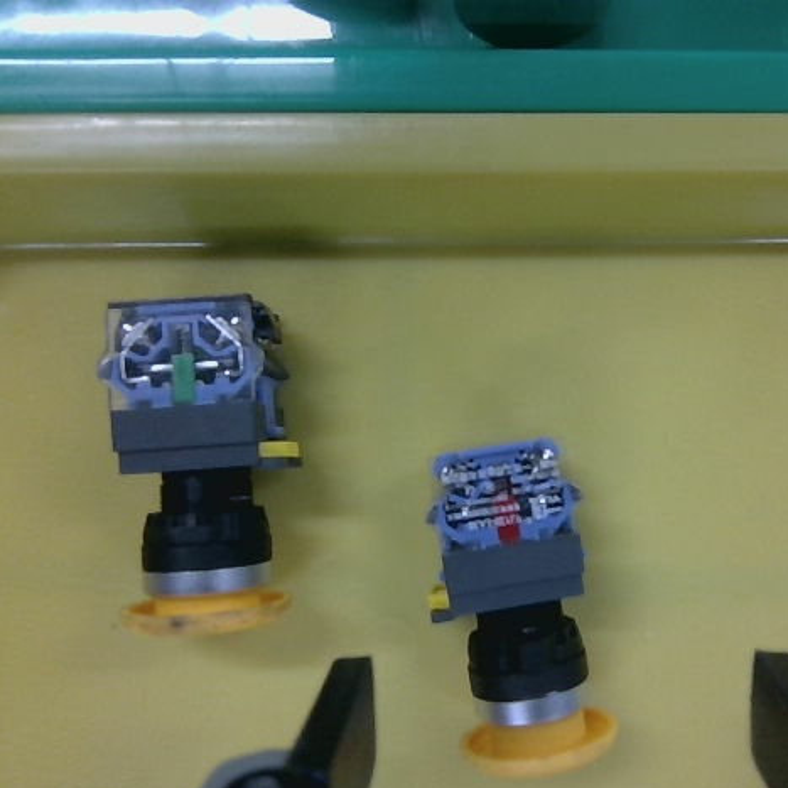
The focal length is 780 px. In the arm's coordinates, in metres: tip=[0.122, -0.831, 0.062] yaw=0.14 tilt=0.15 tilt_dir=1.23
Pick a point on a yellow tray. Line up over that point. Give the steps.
Yellow tray: at (766, 321)
Where the gripper would land: (549, 663)
Offset right in the image ~ 0.064 m
Offset up in the image ~ 0.083 m
Image right, in the arm's axes = (cos(yaw), sin(yaw)) = (cos(0.14), sin(0.14)) = (0.990, 0.140)
Image up, in the arm's axes = (-sin(yaw), cos(yaw)) = (-0.140, 0.990)
Move = offset right * image right + offset up * image up = 0.064 * (0.990, 0.140) + 0.083 * (-0.140, 0.990) = (0.052, 0.091) m
Target = tip + move = (0.122, -0.831) + (0.052, 0.091) = (0.174, -0.740) m
Length of the move = sqrt(0.052**2 + 0.091**2) = 0.105 m
Lined up to begin with (within 0.02 m)? 0.105 >= 0.02, so no
